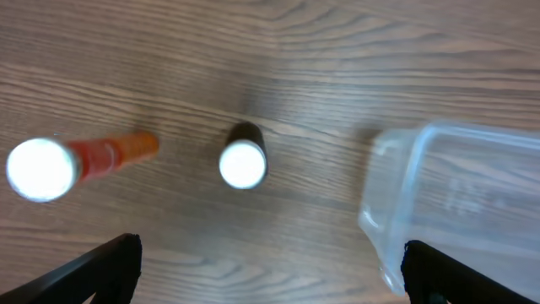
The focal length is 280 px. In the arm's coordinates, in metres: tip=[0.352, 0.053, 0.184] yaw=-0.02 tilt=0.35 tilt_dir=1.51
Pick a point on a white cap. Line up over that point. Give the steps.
White cap: pixel (242, 160)
Going straight down, the gripper lands at: (267, 165)
Gap right in the image ≈ -0.016 m
Gap up in the image ≈ 0.020 m
Image right, in the arm's axes = (cos(yaw), sin(yaw)) = (cos(-0.02), sin(-0.02)) = (1.000, -0.020)
Image up, in the arm's axes = (-sin(yaw), cos(yaw)) = (0.020, 1.000)
Move = gap right × image right + gap up × image up = -0.016 × (1.000, -0.020) + 0.020 × (0.020, 1.000) = (-0.016, 0.020) m
Target = tip + move = (0.352, 0.053) + (-0.016, 0.020) = (0.336, 0.073) m
Length of the move = √((-0.016)² + 0.020²) = 0.026 m
Lined up to begin with (within 0.02 m)? 0.026 ≥ 0.02, so no
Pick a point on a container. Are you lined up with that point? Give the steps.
Container: pixel (450, 198)
Going straight down, the gripper lands at: (267, 165)
Gap right in the image ≈ 0.200 m
Gap up in the image ≈ -0.035 m
Image right, in the arm's axes = (cos(yaw), sin(yaw)) = (cos(-0.02), sin(-0.02)) = (1.000, -0.020)
Image up, in the arm's axes = (-sin(yaw), cos(yaw)) = (0.020, 1.000)
Move = gap right × image right + gap up × image up = 0.200 × (1.000, -0.020) + (-0.035) × (0.020, 1.000) = (0.199, -0.039) m
Target = tip + move = (0.352, 0.053) + (0.199, -0.039) = (0.551, 0.014) m
Length of the move = √(0.199² + (-0.039)²) = 0.203 m
Lined up (within 0.02 m)? 0.203 ≥ 0.02, so no
